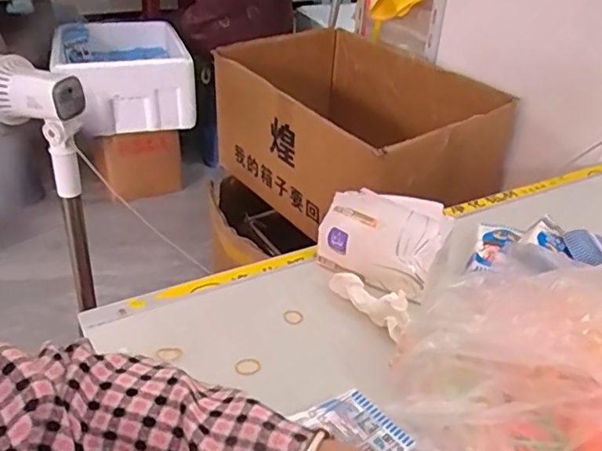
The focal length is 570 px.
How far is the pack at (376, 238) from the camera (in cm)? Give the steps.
Edges: (325, 215), (435, 256)
Real size ≈ 13.0 cm
Size in the image = √((435 − 325)² + (256 − 215)²) = 117 px
Distance = focal length × real size / size in the image = 570 × 13.0 / 117 = 63.3 cm
